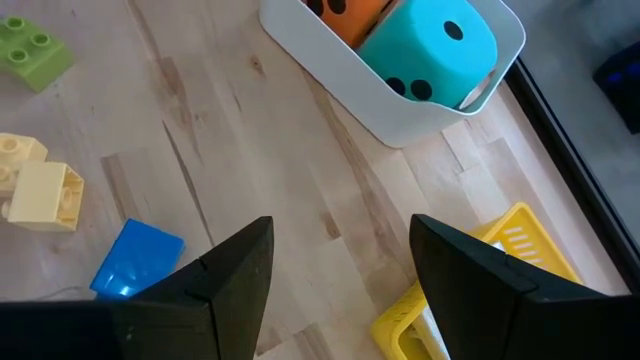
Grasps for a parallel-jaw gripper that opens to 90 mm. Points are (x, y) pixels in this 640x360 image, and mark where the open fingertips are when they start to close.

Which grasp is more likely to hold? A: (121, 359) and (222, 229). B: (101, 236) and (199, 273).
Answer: B

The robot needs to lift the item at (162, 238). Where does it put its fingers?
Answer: [[113, 320], [174, 219]]

